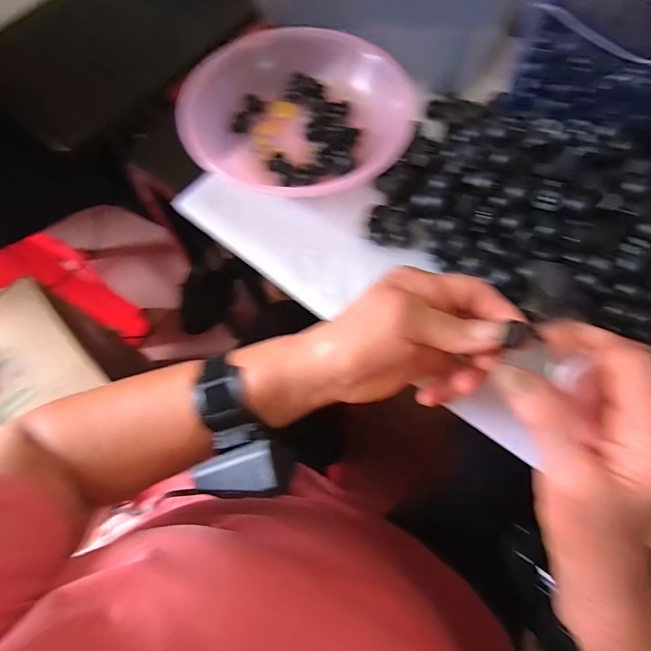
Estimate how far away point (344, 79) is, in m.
0.32
